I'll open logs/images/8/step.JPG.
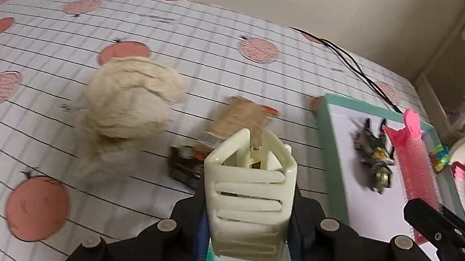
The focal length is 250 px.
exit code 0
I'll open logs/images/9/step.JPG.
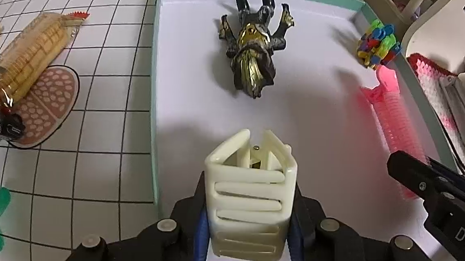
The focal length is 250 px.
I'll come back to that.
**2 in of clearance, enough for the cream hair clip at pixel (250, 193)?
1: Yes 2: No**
1: Yes

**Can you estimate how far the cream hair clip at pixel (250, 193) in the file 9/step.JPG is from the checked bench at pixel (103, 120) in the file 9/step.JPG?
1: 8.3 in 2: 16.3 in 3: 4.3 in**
3: 4.3 in

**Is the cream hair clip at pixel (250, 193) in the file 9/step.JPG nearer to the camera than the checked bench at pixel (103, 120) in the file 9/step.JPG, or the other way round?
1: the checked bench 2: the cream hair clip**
2: the cream hair clip

